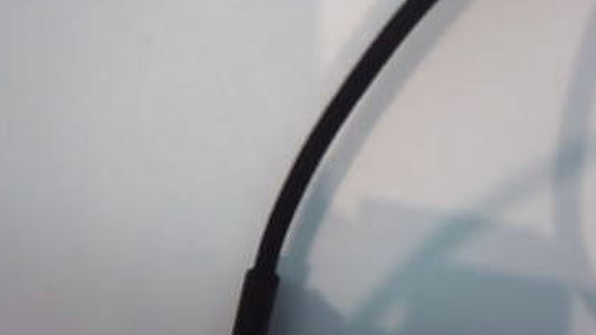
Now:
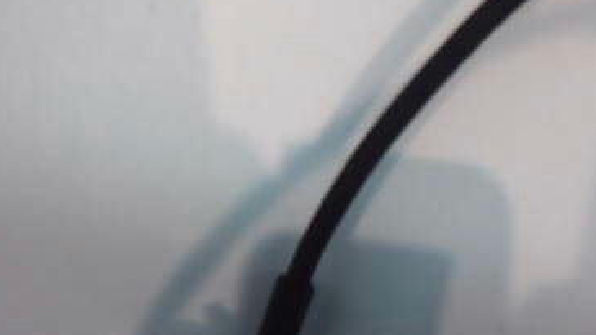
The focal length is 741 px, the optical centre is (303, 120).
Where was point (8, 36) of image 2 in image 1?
[43, 75]
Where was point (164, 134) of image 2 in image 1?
[163, 150]
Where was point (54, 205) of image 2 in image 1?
[78, 215]
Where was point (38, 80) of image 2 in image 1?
[65, 110]
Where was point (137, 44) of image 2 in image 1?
[141, 75]
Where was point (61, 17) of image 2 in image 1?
[82, 56]
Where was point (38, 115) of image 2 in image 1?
[65, 139]
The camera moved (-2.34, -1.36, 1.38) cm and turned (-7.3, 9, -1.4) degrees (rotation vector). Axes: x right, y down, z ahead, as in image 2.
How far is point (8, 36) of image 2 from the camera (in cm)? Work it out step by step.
Same point in image 1: (43, 75)
Lens distortion: small
Without the rotation = (43, 75) rotated by (7.3, -9, 1.4) degrees = (-100, -37)
Parallax in x = -100 - 8 = -108 px
Pixels from centre = -100 - 303 = -403 px
Depth = (focal length · move right - pixels from centre · move ahead) / parallax = (741 · (-2.34) - (-403) · 1.38) / (-108) = (-1733.94 - (-556.14)) / (-108) = -1177.8 / (-108) = 10.9 cm
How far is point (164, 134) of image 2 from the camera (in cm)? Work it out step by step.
Same point in image 1: (163, 150)
Lens distortion: small
Without the rotation = (163, 150) rotated by (7.3, -9, 1.4) degrees = (37, 49)
Parallax in x = 37 - 164 = -127 px
Pixels from centre = 37 - 303 = -266 px
Depth = (focal length · move right - pixels from centre · move ahead) / parallax = (741 · (-2.34) - (-266) · 1.38) / (-127) = (-1733.94 - (-367.08)) / (-127) = -1366.86 / (-127) = 10.8 cm
